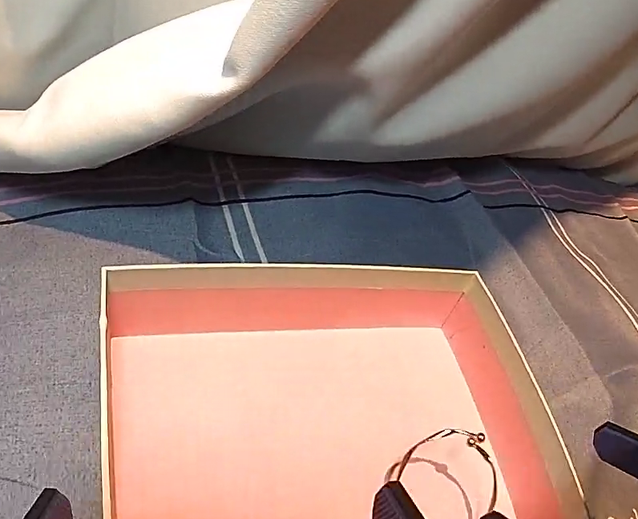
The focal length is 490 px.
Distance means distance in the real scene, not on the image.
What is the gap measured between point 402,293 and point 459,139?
0.157 m

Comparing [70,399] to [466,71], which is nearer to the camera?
[70,399]

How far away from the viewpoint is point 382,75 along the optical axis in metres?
0.258

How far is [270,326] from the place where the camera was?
0.834 feet

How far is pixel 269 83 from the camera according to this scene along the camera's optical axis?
27.2 centimetres

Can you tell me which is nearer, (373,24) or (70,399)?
(70,399)

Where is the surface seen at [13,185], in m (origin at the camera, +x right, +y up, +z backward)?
(-0.206, 0.061, -0.293)

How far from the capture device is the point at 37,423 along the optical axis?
0.181 meters

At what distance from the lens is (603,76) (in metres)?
0.359

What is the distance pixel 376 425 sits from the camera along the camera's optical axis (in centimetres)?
23.4

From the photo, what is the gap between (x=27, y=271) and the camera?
244mm

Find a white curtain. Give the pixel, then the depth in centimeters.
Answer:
(224, 21), 21.1 centimeters

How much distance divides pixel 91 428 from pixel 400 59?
240 millimetres

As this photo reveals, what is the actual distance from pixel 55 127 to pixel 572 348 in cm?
33.6

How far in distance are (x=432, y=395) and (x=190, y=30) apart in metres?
0.224

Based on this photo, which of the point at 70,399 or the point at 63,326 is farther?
the point at 63,326

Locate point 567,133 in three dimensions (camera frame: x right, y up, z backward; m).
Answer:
(0.242, 0.130, -0.426)

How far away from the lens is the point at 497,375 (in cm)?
24.7

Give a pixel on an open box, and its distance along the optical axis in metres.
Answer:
(522, 376), 0.228 metres
